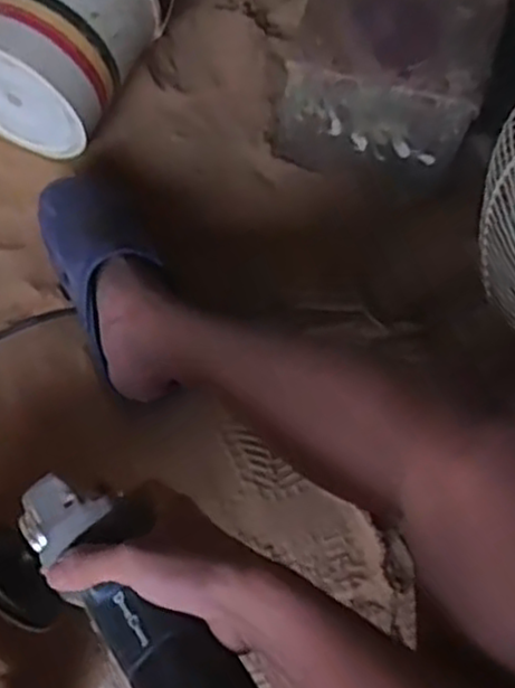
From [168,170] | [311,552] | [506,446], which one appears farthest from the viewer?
[168,170]

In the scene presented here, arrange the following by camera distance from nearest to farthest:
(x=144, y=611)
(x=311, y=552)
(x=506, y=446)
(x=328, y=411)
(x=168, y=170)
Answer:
(x=506, y=446) < (x=144, y=611) < (x=328, y=411) < (x=311, y=552) < (x=168, y=170)

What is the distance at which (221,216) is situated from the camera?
0.88 metres

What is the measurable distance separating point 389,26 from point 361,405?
1.521 feet

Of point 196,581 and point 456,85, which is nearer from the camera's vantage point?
point 196,581

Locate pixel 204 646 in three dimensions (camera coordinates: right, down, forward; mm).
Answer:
(-31, 175, 466)

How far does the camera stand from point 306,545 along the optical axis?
774 mm

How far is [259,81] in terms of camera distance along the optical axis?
3.196ft

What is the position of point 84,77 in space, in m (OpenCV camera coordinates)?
(-0.176, -0.270, 0.817)

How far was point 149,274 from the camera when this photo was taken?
2.532 feet

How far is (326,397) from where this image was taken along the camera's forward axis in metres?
0.55

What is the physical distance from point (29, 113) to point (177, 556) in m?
0.59

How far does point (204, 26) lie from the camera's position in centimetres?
100.0

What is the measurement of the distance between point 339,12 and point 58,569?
0.59 m

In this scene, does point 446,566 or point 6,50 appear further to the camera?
point 6,50

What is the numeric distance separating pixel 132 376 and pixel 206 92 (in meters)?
0.41

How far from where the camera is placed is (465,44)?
813 mm

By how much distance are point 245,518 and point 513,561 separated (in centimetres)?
39.0

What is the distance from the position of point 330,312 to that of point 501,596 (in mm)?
478

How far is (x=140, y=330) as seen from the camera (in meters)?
0.71

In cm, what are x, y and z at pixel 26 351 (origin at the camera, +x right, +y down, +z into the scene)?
(-24.0, 0.8, 82.5)

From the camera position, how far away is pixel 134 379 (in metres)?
0.74

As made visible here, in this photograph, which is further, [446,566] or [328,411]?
[328,411]
